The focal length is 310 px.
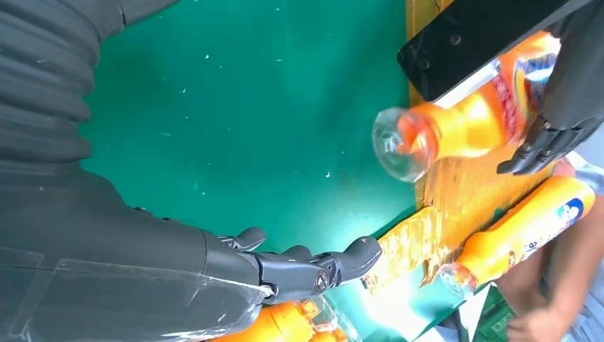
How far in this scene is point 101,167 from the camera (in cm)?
19.2

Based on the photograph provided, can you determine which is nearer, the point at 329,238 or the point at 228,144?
the point at 228,144

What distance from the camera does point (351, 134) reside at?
10.90 inches

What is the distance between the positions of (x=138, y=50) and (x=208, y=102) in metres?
0.049

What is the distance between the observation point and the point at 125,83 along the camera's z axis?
0.175m

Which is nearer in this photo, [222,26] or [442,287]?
[222,26]

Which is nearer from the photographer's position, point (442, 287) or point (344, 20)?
point (344, 20)

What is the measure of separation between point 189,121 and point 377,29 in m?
0.156

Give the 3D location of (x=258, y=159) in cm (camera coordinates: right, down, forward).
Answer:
(-3.3, -1.2, 24.4)

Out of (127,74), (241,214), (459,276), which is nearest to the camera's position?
(127,74)

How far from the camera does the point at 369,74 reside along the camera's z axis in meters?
0.253

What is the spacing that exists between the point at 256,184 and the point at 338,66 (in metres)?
0.114

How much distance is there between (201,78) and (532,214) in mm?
545

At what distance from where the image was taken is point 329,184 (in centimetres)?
29.6

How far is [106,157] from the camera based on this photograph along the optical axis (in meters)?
0.191

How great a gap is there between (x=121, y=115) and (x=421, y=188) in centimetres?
32.3

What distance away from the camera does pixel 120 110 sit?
0.181 meters

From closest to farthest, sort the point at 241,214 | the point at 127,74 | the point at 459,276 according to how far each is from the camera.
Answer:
the point at 127,74
the point at 241,214
the point at 459,276

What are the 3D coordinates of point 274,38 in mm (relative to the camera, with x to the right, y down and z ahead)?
(-18, -91, 202)

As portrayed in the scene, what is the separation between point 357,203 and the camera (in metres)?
0.332

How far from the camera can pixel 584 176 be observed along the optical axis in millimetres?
508

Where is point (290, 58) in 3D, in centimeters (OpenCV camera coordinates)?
(-0.7, -8.2, 21.5)

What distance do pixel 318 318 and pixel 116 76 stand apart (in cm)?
28.0
